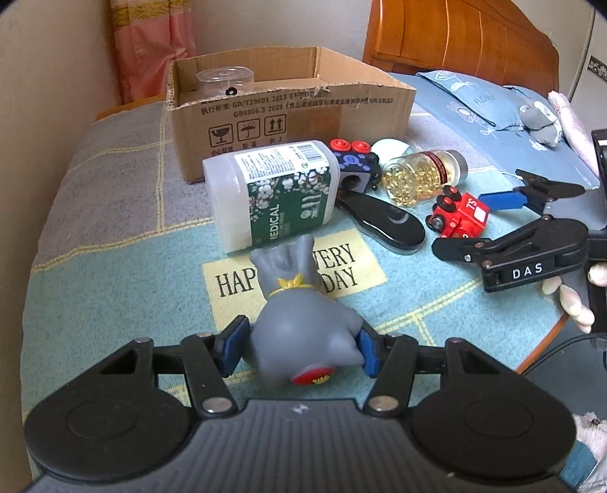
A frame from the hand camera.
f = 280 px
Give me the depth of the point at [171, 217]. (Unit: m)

0.213 metres.

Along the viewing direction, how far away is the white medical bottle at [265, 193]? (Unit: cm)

16.1 centimetres.

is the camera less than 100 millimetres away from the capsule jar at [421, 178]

No.

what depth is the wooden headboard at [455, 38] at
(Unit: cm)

83.8 centimetres.

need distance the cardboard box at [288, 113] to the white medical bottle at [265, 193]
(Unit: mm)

106 millimetres.

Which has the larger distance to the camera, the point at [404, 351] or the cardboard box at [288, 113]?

The cardboard box at [288, 113].

